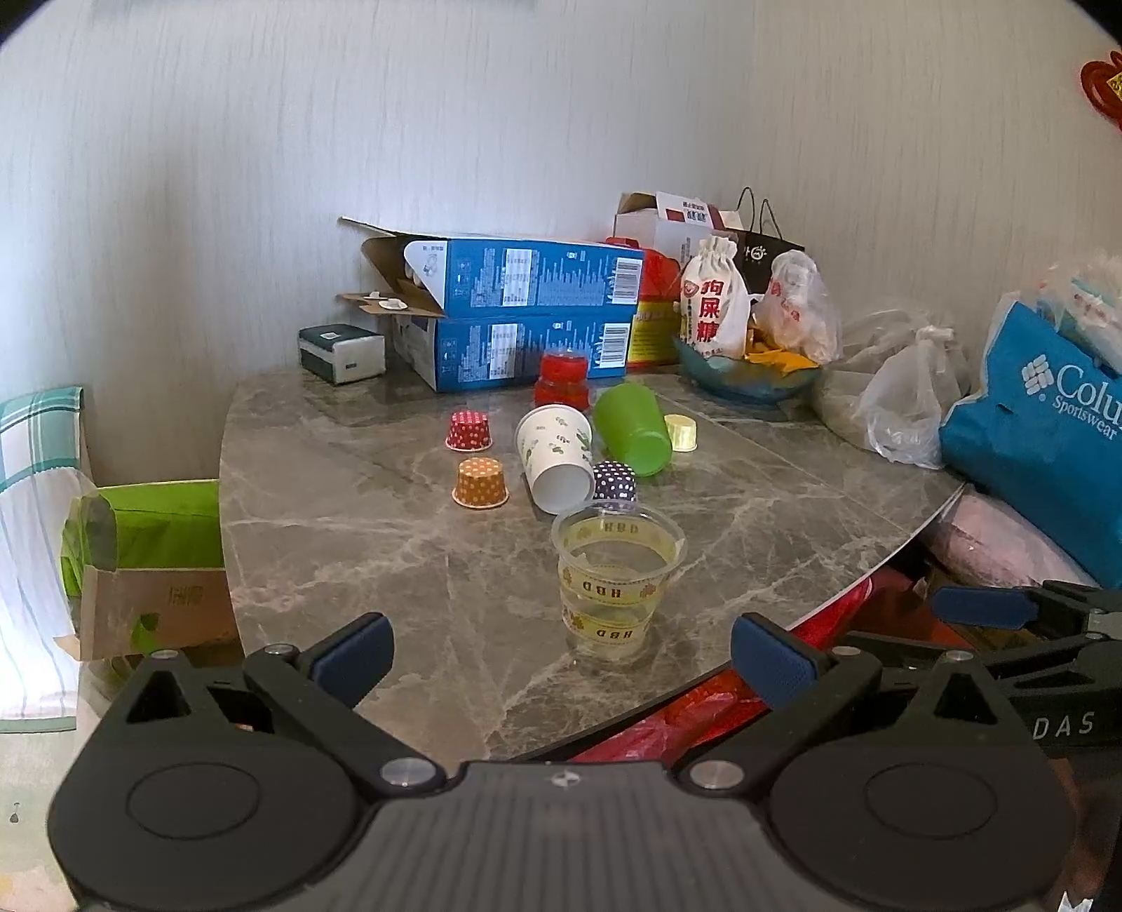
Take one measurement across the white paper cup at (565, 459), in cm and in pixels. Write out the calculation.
Actual span ≈ 6.0 cm
Edges: (520, 461), (592, 458)
Span in pixels = √((592 − 520)² + (461 − 458)²) = 72 px
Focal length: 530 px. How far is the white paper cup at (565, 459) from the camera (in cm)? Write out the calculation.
Distance from the camera = focal length × actual span ÷ span in pixels = 530 × 6.0 ÷ 72 = 44.2 cm
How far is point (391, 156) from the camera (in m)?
0.69
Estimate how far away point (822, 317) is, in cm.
67.9
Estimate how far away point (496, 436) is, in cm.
57.0
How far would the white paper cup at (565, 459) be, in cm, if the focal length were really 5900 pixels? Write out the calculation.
Distance from the camera = focal length × actual span ÷ span in pixels = 5900 × 6.0 ÷ 72 = 491.7 cm
